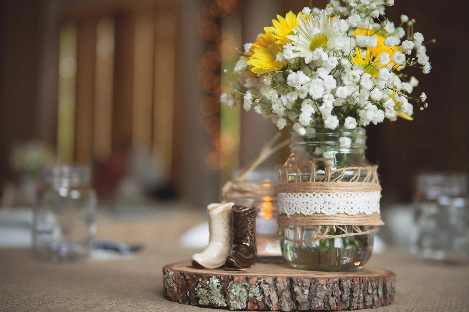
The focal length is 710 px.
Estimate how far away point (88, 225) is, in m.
0.908
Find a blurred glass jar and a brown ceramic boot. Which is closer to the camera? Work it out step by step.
Blurred glass jar: at (63, 214), depth ~ 90.0 cm
Brown ceramic boot: at (243, 239), depth ~ 65.6 cm
Compare the depths: 65.6 < 90.0
Answer: brown ceramic boot
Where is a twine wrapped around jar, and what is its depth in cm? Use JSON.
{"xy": [329, 200], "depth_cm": 64.0}
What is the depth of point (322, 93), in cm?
61.3
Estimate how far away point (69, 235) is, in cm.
90.5
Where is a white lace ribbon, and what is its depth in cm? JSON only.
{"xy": [328, 203], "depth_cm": 64.1}
